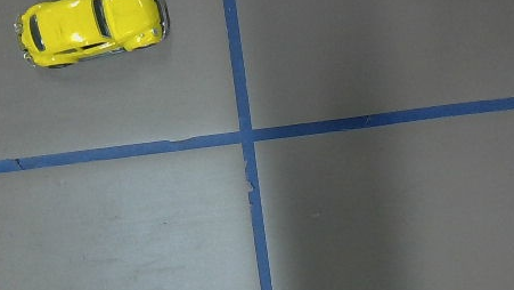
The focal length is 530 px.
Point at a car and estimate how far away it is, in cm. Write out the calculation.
Position in the image: (63, 33)
Edges: (20, 42), (165, 8)
Span in the image = √((165 − 20)² + (42 − 8)²) = 149 px
Physical span ≈ 11.2 cm
Depth = focal length × physical span / span in the image = 530 × 11.2 / 149 = 39.8 cm
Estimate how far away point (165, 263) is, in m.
0.457
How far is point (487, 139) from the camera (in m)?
0.443
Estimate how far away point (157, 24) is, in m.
0.407
